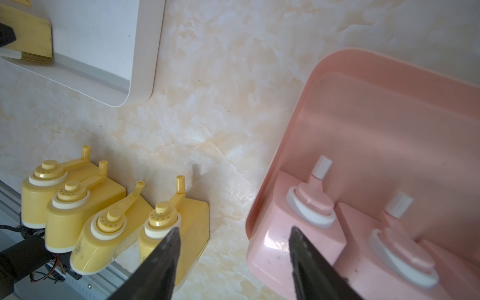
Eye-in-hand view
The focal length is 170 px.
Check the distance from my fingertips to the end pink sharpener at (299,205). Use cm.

5.1

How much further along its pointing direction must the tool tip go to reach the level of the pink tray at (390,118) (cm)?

8.3

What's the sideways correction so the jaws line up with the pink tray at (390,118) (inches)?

5.5 to the right

